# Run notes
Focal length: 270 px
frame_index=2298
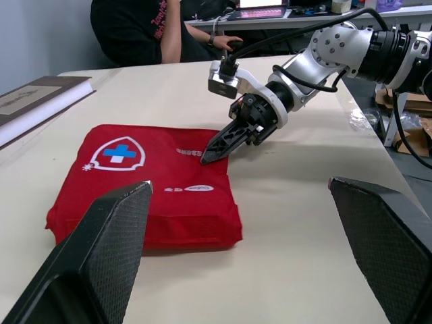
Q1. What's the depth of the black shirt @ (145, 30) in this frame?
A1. about 35.8 in

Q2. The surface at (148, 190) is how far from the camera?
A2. about 3.9 in

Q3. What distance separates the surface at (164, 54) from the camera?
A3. about 37.4 in

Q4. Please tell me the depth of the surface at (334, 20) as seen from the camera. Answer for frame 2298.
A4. about 11.6 in

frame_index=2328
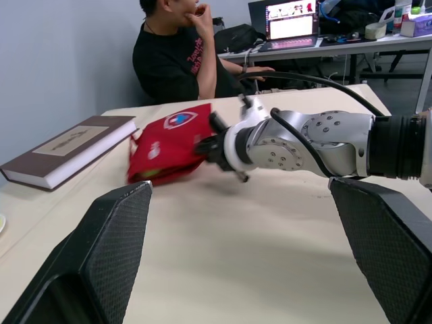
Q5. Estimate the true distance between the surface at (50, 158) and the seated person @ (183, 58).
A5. about 22.3 in

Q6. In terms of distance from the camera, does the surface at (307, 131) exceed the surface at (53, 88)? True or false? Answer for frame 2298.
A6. false

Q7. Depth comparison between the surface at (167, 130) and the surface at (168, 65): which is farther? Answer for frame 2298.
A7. the surface at (168, 65)

